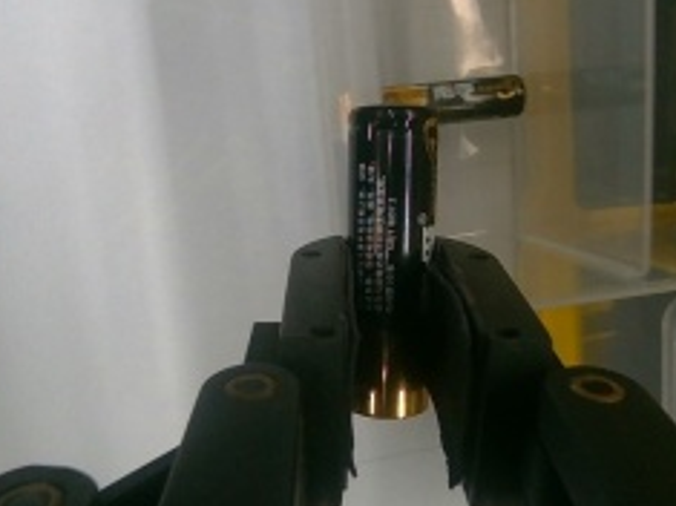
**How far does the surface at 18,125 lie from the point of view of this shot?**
21.9 centimetres.

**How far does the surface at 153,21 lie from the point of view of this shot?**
22.3 centimetres.

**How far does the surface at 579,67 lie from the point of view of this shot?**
21.7 centimetres.

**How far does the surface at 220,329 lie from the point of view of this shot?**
24.6 centimetres.

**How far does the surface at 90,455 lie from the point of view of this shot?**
24.5 centimetres.

